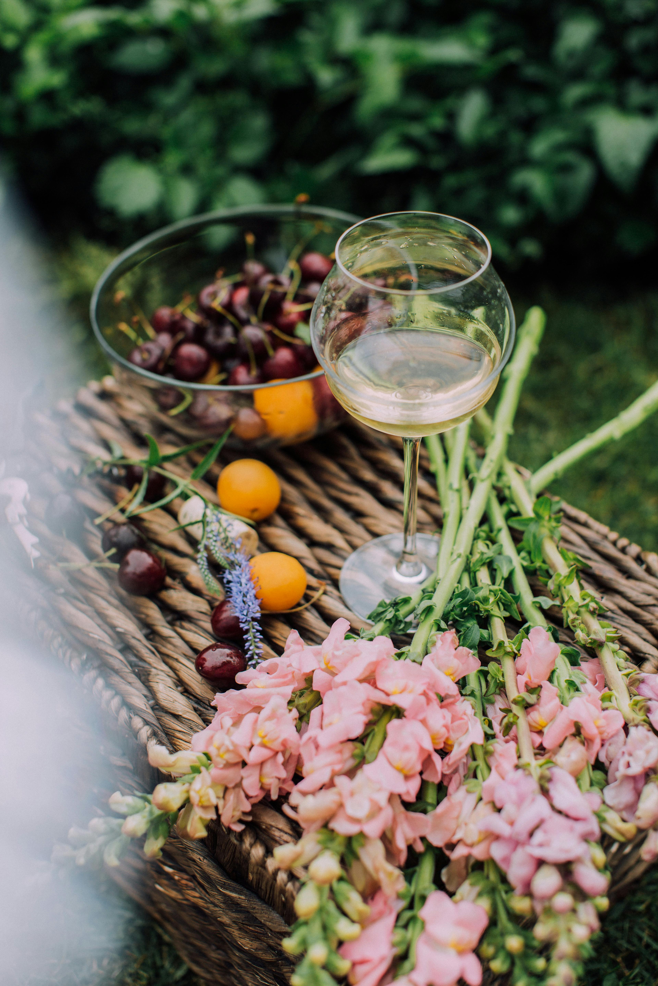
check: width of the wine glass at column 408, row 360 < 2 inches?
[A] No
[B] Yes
A

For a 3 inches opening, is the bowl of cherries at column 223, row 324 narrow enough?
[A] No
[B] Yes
A

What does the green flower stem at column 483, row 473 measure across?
0.4 inches

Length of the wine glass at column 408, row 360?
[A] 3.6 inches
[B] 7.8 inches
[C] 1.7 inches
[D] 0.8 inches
B

